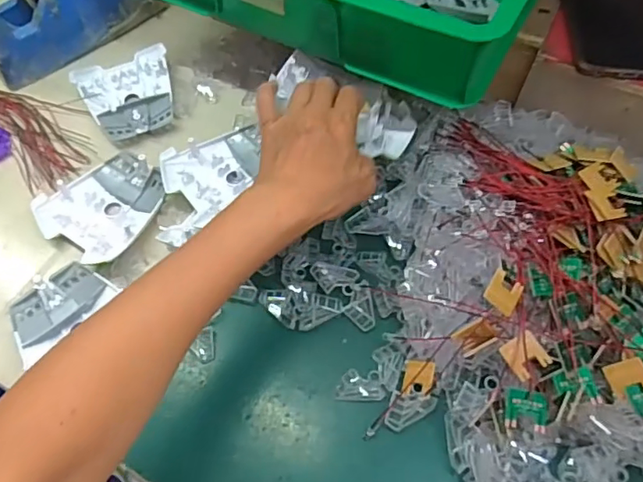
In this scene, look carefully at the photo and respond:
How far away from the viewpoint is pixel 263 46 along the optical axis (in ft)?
1.890

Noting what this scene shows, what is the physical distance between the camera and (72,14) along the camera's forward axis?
555 millimetres

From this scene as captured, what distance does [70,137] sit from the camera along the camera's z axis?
53.6 centimetres

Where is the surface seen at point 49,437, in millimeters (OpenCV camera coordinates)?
(-125, 90, 247)

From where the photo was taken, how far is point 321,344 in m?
0.440

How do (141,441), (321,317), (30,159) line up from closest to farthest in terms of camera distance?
(141,441) < (321,317) < (30,159)

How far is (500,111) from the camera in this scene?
508 millimetres

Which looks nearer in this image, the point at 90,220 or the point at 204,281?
the point at 204,281

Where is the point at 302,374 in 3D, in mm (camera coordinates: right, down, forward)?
(-16, 103, 429)

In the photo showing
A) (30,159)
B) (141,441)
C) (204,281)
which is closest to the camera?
(204,281)

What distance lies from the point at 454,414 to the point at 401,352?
0.185ft

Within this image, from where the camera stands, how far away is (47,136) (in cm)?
53.7

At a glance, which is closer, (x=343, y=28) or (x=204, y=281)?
(x=204, y=281)

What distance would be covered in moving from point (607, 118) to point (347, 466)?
1.196 feet

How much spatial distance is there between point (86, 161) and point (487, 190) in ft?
1.226

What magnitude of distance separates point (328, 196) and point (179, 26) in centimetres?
36.4

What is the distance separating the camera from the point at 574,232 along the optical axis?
1.433ft

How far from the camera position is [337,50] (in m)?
0.446

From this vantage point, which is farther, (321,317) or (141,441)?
(321,317)

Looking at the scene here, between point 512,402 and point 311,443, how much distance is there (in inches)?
5.57

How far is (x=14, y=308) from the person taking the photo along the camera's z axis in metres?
0.433

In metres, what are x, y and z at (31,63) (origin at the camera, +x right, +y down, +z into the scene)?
(-0.312, -0.191, 0.558)

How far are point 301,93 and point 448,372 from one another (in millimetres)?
238
